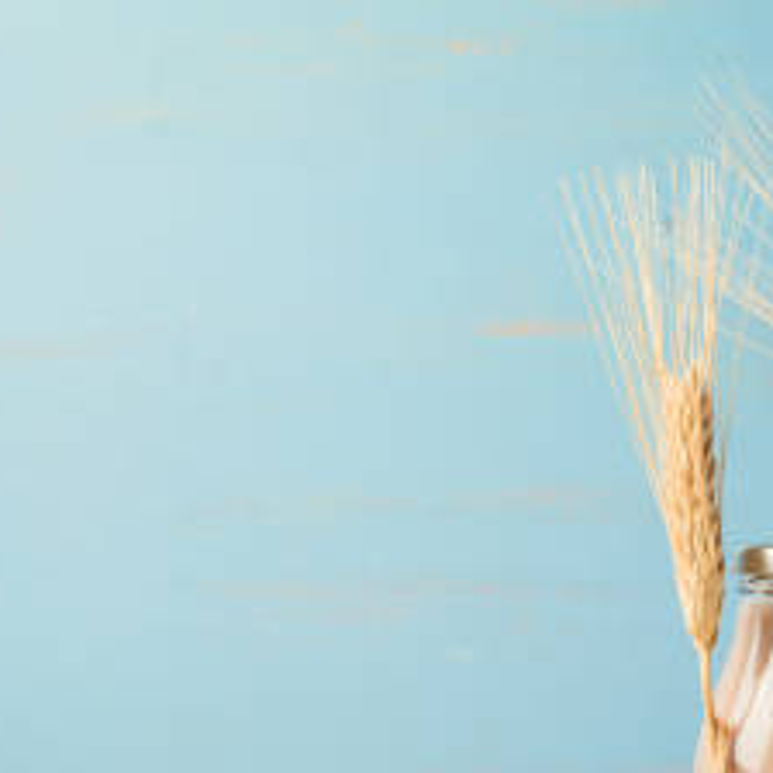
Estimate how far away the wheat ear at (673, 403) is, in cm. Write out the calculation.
Edge pixels: (698, 161), (698, 652)
True span ≈ 16.2 cm
Span in pixels = 652 − 161 = 491 px
Focal length ≈ 4720 px
Depth = focal length × true span / span in pixels = 4720 × 16.2 / 491 = 155.7 cm
